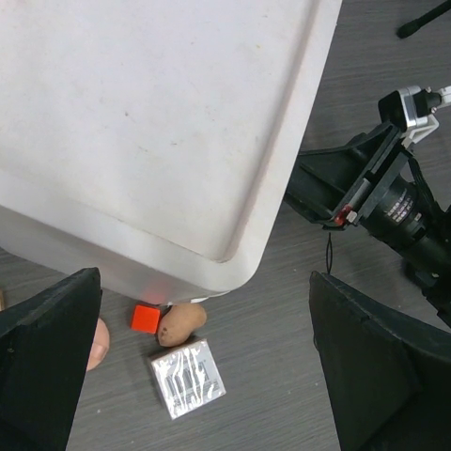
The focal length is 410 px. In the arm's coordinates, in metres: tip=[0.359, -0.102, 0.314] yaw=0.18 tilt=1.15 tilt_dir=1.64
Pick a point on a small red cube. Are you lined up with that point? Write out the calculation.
Small red cube: pixel (145, 319)
Where the gripper would land if lowered vertically: (140, 315)
Offset right in the picture ~ 0.005 m
Offset up in the picture ~ -0.004 m
Picture right, in the arm's axes = (cos(yaw), sin(yaw)) = (cos(0.18), sin(0.18)) = (0.984, 0.179)
Picture up, in the arm's axes = (-sin(yaw), cos(yaw)) = (-0.179, 0.984)
Move = offset right * picture right + offset up * picture up = 0.005 * (0.984, 0.179) + (-0.004) * (-0.179, 0.984) = (0.006, -0.003) m
New position = tip + move = (0.359, -0.102) + (0.006, -0.003) = (0.365, -0.105) m
Length of the move = sqrt(0.006**2 + (-0.003)**2) = 0.007 m
Lined up (within 0.02 m)? 0.007 < 0.02, so yes
